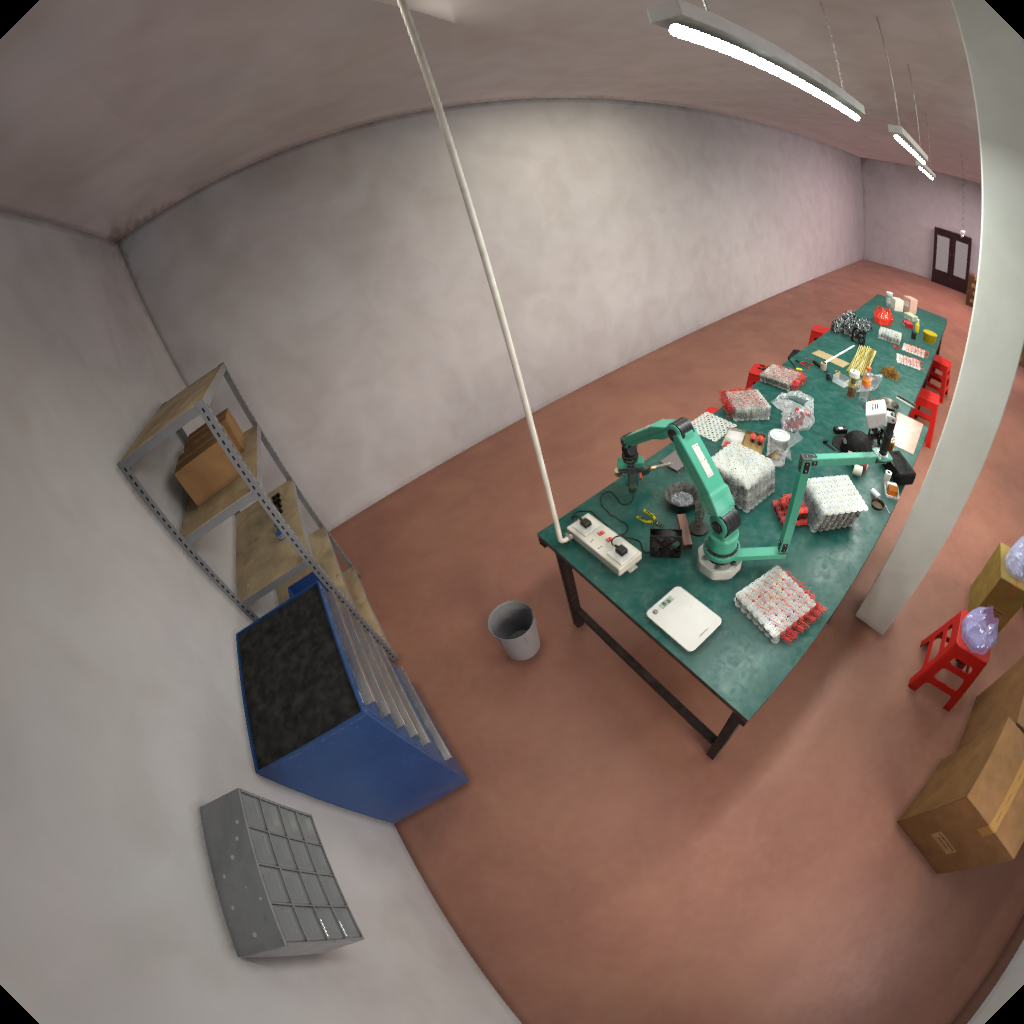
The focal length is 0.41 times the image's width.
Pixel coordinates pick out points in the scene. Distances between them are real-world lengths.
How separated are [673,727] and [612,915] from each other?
0.93 metres

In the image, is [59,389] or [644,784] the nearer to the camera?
[59,389]

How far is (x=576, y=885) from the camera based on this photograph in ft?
4.11

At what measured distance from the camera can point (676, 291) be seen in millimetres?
4325

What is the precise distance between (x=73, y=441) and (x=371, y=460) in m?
2.63

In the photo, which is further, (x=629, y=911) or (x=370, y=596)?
(x=370, y=596)

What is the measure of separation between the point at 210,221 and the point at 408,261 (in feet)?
5.10

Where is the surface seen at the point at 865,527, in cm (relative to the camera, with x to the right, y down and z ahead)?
(146.8, 6.4, 131.0)

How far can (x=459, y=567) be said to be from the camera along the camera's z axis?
280.6 centimetres

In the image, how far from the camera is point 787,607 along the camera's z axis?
1.18 meters

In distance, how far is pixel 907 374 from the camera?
6.428 ft

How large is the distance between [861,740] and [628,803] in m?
1.17

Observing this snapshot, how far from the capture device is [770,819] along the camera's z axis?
121.3 centimetres

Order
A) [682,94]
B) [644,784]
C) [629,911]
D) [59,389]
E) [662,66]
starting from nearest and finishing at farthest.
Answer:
[59,389], [629,911], [644,784], [662,66], [682,94]

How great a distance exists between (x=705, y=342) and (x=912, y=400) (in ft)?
10.07

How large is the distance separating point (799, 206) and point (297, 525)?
28.886ft

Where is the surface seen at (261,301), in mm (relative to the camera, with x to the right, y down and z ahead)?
(-1764, -1482, 2333)

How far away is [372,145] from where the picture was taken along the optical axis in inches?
83.13

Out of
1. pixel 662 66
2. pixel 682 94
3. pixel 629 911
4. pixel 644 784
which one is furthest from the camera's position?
pixel 682 94

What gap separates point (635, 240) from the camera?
3684 mm

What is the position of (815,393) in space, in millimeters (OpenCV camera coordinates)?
(1863, -727, 2039)

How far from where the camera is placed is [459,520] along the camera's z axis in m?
3.17

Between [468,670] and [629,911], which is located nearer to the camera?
[629,911]
